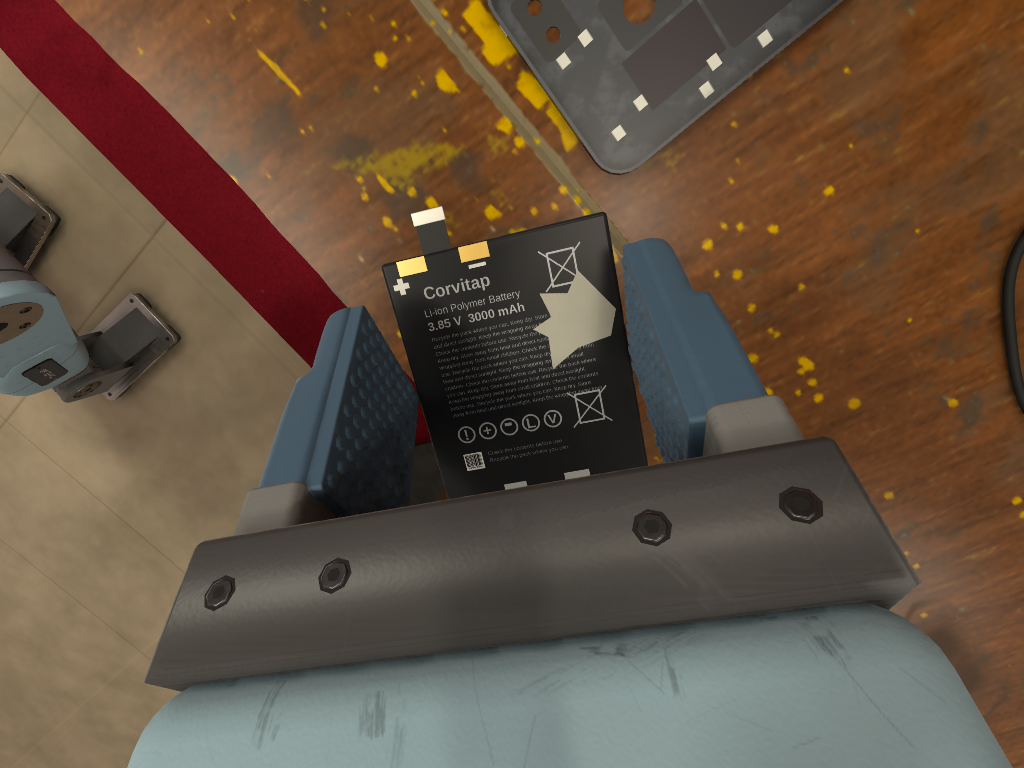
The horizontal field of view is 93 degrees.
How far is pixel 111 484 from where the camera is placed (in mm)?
1134

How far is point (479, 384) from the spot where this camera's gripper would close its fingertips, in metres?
0.021

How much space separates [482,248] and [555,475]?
71 millimetres

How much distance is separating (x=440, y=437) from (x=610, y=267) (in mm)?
71

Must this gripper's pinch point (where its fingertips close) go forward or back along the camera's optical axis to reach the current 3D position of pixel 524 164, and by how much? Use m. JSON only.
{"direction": "forward", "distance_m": 0.041}

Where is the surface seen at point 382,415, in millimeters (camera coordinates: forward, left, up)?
(117, 31, -8)

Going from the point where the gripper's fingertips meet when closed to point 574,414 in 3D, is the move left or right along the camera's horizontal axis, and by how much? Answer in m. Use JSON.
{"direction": "right", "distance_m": 0.020}

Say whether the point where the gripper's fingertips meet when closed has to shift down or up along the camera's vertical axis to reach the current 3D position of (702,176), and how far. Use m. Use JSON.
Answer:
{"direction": "up", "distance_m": 0.058}

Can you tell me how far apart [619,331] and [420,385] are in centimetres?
6.0

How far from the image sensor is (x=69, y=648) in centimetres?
129.3

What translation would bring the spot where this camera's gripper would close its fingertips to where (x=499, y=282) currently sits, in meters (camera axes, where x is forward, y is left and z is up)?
(0.004, 0.002, 0.014)

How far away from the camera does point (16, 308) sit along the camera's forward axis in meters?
0.550

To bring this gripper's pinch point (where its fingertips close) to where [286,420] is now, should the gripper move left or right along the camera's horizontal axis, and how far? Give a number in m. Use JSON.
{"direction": "left", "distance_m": 0.045}

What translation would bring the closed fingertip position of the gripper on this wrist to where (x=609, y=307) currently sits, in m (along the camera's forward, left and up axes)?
(0.004, -0.029, 0.007)

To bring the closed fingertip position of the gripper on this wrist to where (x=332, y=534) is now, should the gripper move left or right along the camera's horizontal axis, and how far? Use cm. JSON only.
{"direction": "left", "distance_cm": 2.5}

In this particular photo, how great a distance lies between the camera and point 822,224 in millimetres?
170

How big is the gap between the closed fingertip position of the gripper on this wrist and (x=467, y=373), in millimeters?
20

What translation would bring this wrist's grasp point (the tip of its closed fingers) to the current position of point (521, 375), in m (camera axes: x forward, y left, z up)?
(0.011, -0.004, -0.012)

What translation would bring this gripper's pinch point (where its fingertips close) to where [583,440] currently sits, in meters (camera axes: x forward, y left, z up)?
(0.016, -0.023, -0.031)

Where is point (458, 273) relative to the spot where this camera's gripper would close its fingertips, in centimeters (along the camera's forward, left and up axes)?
(0.4, 1.4, 1.6)
